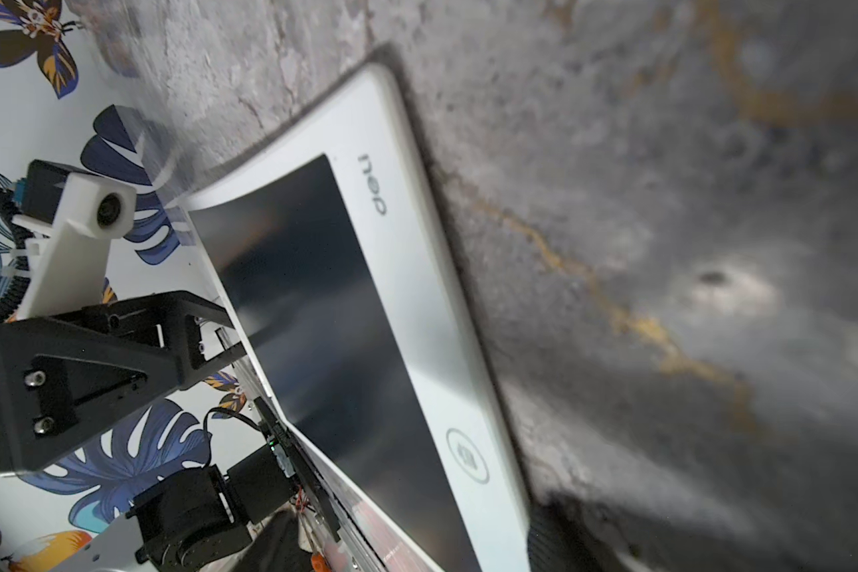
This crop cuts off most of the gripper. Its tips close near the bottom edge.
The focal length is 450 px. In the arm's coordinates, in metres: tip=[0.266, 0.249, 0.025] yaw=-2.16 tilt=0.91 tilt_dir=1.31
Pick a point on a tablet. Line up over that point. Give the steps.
Tablet: pixel (386, 334)
Going straight down, the gripper lands at: (486, 485)
Offset right in the picture ≈ -0.038 m
Offset up in the picture ≈ 0.017 m
Picture right, in the arm's axes = (cos(yaw), sin(yaw)) = (cos(-2.16), sin(-2.16)) = (-0.556, -0.831)
Picture up, in the arm's axes = (-sin(yaw), cos(yaw)) = (0.831, -0.556)
Move = offset right × picture right + offset up × picture up = -0.038 × (-0.556, -0.831) + 0.017 × (0.831, -0.556) = (0.035, 0.022) m
Goal = tip + move = (0.266, 0.249) + (0.035, 0.022) = (0.301, 0.271) m
Distance to move = √(0.035² + 0.022²) = 0.041 m
Lined up before the move (within 0.02 m)? 0.041 ≥ 0.02, so no
